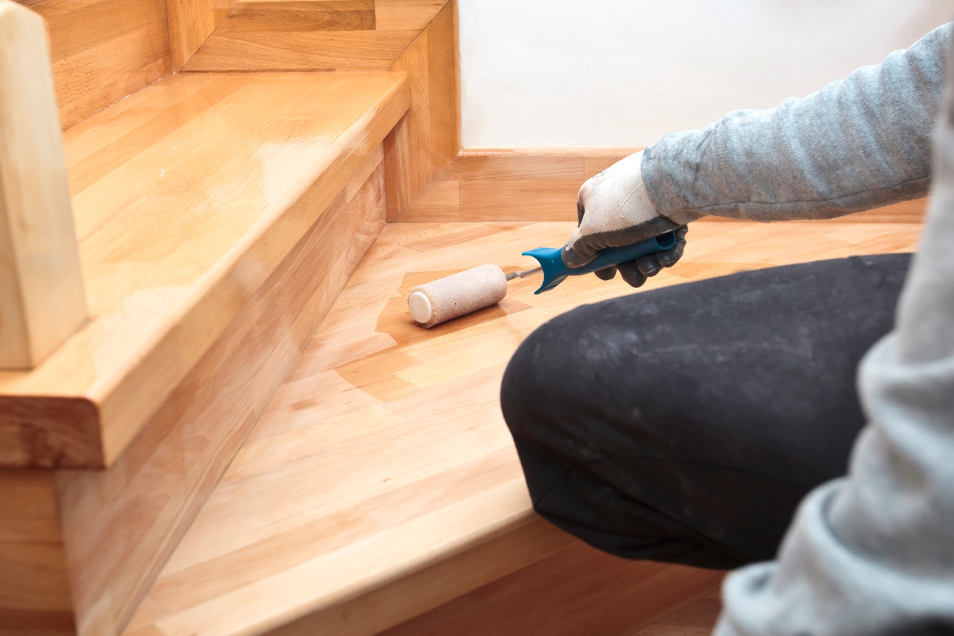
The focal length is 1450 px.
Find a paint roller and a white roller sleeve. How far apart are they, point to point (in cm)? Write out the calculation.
Paint roller: pixel (495, 280), depth ≈ 154.6 cm
White roller sleeve: pixel (457, 294), depth ≈ 151.4 cm
Gap in the image plane ≈ 4.5 cm
Depth gap = 154.6 - 151.4 = 3.2 cm
Total distance = √(gap in the image plane² + depth gap²) = √(4.5² + 3.2²) = 5.5 cm
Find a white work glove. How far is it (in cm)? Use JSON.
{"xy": [621, 223], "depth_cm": 128.5}
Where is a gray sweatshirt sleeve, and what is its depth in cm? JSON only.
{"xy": [811, 148], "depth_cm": 115.2}
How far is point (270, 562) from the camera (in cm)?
113.4
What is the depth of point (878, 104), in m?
1.132
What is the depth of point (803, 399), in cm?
94.9
